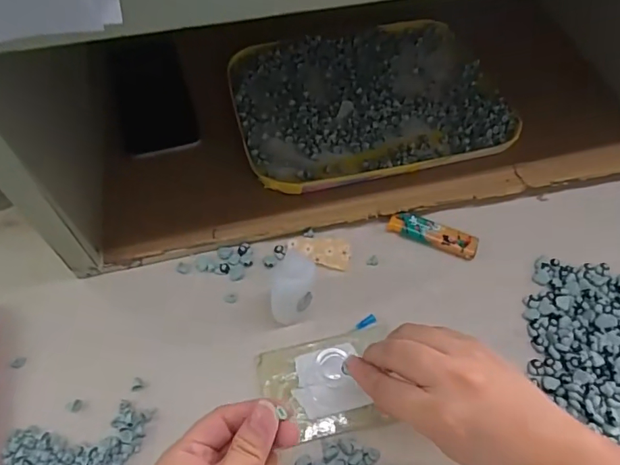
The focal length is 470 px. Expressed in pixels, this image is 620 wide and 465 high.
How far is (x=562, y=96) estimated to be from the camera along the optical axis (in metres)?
0.559

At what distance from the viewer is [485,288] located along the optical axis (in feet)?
1.314

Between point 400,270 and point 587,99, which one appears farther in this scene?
point 587,99

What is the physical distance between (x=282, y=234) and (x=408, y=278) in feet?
0.378

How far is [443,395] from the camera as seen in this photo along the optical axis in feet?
0.823

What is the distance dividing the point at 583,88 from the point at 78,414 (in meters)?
0.604

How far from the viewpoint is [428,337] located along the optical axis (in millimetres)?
283

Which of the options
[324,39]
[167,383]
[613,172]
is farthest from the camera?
[324,39]

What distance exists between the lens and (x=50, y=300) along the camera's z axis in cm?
38.2

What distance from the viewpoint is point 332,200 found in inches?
16.77

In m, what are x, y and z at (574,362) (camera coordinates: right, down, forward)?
(0.202, 0.099, 0.359)

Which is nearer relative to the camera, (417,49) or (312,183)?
(312,183)

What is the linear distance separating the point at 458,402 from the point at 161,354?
0.742 feet

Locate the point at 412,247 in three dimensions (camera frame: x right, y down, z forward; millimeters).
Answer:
(90, 13, 414)

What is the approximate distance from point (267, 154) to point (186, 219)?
100mm

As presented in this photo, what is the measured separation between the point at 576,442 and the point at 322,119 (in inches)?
13.32

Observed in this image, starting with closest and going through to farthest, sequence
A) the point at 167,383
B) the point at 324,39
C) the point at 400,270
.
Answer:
the point at 167,383 → the point at 400,270 → the point at 324,39

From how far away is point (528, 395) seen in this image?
0.861 feet

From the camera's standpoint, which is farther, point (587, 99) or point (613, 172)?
point (587, 99)

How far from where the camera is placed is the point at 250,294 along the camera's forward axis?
0.392 meters

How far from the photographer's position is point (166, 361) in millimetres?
362

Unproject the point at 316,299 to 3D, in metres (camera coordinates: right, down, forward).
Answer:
(0.005, 0.055, 0.390)

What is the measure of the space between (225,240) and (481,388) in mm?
241
